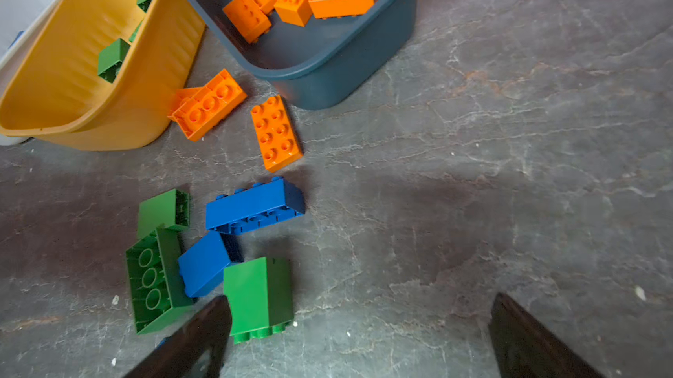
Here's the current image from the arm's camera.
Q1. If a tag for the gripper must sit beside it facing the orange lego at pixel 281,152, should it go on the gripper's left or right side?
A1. Left

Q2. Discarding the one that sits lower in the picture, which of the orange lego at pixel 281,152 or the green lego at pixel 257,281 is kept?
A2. The orange lego

